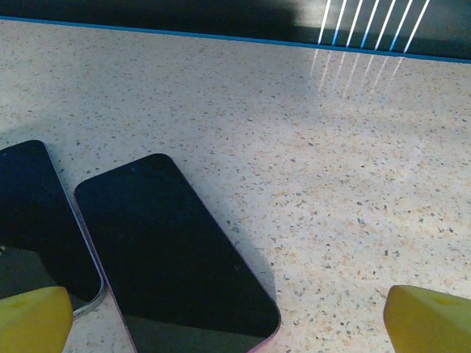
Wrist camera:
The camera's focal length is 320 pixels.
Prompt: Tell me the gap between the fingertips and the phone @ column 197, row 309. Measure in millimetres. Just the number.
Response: 74

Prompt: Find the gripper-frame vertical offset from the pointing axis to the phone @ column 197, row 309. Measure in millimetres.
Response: down by 55

